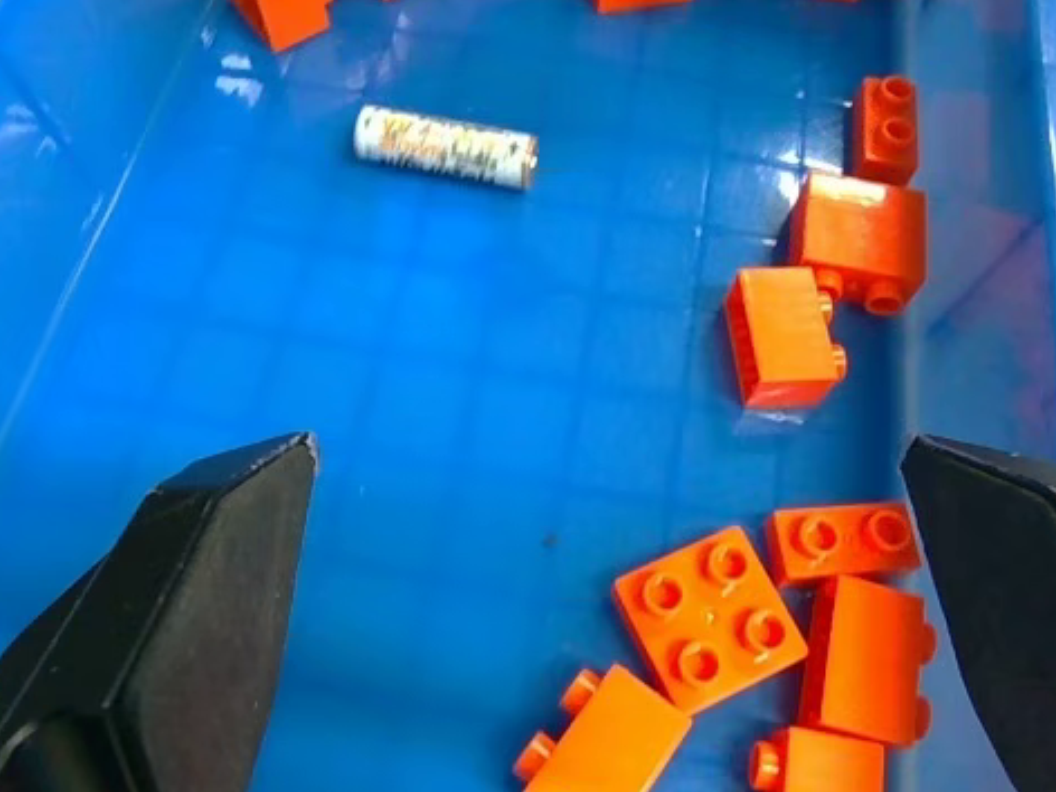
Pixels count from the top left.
### What gripper opening do I need for the block seen at (705, 614)? Reply in plain English.
About 0.029 m.

### Distance of the battery seen at (392, 137) from the lens? Reply in plain English.
Maybe 0.220 m.

### From the camera, how far is the shallow bright-blue plastic bin seen at (119, 260)? Reply in plain English.
The depth is 0.212 m.

